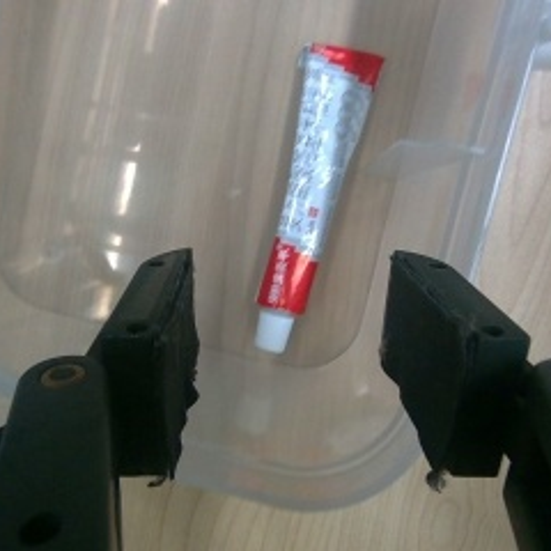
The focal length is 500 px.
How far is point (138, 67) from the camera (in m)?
0.222
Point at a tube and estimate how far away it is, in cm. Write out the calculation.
Pixel: (340, 70)
Edges: (259, 348), (345, 48)
Span in pixels = sqrt((345 - 259)^2 + (348 - 48)^2) = 312 px
Real span ≈ 13.5 cm
Depth = focal length * real span / span in pixels = 500 * 13.5 / 312 = 21.6 cm
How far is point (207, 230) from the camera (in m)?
0.229
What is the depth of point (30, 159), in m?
0.234
